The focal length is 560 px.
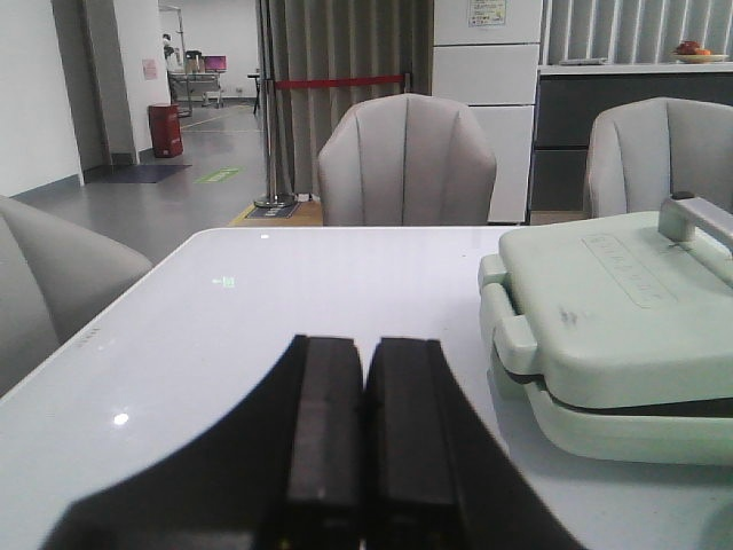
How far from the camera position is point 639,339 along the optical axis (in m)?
0.346

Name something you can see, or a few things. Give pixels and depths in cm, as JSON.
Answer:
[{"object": "lid", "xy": [619, 311], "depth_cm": 38.0}]

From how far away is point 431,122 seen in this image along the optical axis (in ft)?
5.109

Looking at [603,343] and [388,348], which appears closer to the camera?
[388,348]

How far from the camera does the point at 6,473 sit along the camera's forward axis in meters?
0.396

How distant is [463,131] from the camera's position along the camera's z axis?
150.6 cm

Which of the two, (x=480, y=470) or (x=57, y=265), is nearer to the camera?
(x=480, y=470)

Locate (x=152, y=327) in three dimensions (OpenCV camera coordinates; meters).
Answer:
(-0.229, 0.081, 0.606)

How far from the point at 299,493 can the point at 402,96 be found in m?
1.617

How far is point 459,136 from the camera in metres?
1.510

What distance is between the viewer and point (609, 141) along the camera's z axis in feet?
4.162

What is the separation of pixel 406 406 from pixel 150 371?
48.9cm

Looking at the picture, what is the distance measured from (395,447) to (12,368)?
0.667 m

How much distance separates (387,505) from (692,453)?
1.157ft

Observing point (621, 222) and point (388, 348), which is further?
point (621, 222)

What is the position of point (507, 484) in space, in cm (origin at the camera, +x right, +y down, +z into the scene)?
(1.8, 2.9, 7.2)

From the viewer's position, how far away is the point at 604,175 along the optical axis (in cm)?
123.8

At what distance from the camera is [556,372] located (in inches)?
13.82
